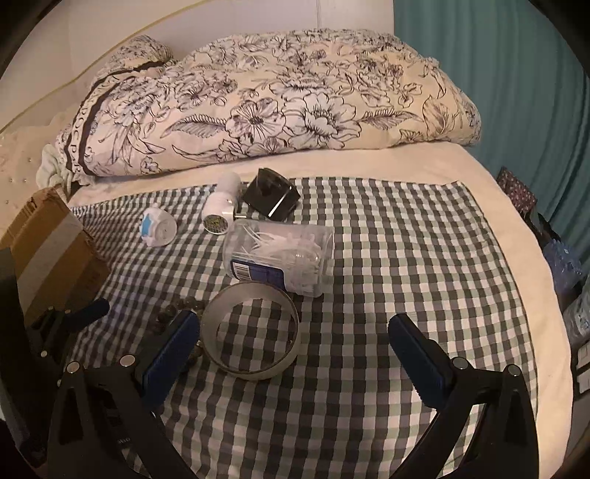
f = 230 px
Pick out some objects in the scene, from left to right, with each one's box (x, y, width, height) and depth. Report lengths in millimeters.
floral blanket: [56, 29, 425, 154], 337 mm
checkered cloth: [73, 178, 464, 301], 137 mm
tape roll: [200, 282, 101, 99], 191 mm
clear plastic jar: [223, 219, 110, 78], 180 mm

